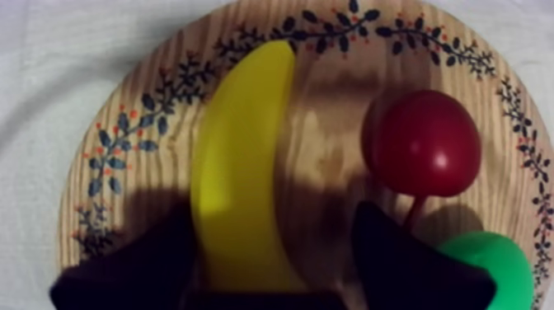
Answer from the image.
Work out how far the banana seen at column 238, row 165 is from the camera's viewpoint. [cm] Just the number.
10.7
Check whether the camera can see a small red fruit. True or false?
true
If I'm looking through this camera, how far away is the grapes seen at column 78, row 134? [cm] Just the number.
not visible
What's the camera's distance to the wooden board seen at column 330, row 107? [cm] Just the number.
13.9
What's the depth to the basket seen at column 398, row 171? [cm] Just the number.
not in this picture
